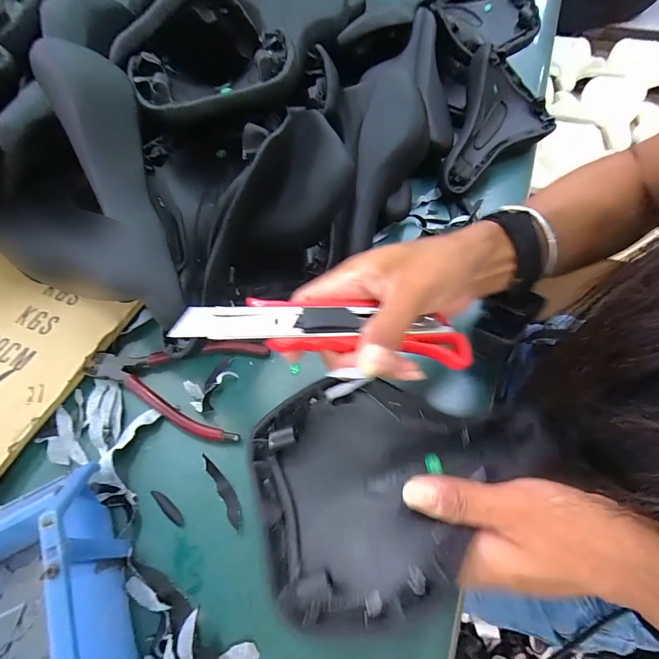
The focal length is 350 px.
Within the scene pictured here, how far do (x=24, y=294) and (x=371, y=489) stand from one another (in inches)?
14.22

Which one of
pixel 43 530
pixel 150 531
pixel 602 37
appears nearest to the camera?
pixel 43 530

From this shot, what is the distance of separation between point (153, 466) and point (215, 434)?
0.168ft

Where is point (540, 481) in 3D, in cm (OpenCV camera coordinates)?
(11.2, 8.1, 18.8)

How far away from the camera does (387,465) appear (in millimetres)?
219

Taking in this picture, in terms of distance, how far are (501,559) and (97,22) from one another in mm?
508

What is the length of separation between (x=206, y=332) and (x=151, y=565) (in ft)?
0.571

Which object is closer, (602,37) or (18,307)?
(18,307)

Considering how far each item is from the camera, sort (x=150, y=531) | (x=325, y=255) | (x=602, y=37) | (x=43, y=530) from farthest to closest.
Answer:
(x=602, y=37), (x=325, y=255), (x=150, y=531), (x=43, y=530)

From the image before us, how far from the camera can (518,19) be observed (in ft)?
1.568

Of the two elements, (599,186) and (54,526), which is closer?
(54,526)

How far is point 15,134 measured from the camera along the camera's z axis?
10.50 inches

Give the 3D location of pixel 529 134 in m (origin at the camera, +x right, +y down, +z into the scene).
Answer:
(0.239, -0.233, 0.425)

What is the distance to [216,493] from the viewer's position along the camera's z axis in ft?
0.853

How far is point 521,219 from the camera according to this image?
24.6cm

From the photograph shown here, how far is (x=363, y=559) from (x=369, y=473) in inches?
1.77

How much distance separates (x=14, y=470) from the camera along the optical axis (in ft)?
0.876

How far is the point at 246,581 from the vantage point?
23.4 centimetres

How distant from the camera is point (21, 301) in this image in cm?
33.3

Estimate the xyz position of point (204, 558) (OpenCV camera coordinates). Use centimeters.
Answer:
(-8.4, 15.5, 24.1)

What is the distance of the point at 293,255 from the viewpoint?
32.2 centimetres

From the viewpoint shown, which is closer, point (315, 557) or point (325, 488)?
point (315, 557)

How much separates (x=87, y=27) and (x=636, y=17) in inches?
60.60
